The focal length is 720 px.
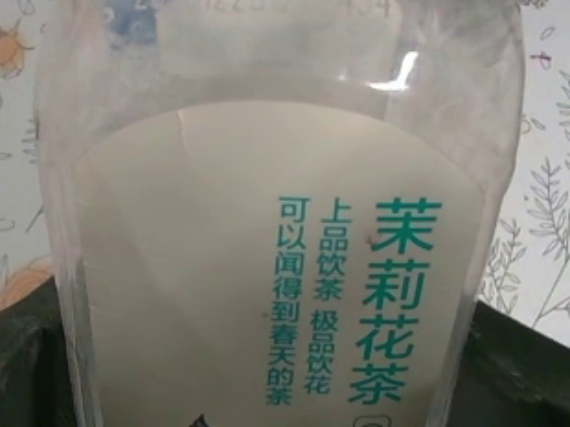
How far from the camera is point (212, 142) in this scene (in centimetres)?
7.0

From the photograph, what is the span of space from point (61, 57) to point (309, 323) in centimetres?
4.1

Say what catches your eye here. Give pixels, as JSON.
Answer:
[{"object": "wide clear bottle", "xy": [276, 280]}]

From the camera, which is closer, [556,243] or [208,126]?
[208,126]

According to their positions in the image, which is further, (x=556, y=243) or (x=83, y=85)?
(x=556, y=243)

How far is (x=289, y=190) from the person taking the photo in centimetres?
7.2

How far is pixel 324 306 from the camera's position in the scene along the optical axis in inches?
3.11

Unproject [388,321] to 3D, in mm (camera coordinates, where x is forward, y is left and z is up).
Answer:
(82, -11, -12)

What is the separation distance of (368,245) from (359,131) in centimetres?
1.3

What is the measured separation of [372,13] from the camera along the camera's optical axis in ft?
0.228

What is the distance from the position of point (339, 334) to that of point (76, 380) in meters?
0.041

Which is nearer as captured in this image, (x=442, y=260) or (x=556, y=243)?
(x=442, y=260)

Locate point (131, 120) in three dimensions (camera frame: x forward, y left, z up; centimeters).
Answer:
(7.1, 1.5, 0.9)

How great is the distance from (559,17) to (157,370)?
28.7cm

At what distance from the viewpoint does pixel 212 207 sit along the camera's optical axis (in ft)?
0.240

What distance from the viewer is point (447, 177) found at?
0.074 metres

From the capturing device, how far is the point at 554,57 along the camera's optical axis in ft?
1.040

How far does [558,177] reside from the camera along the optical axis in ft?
1.045
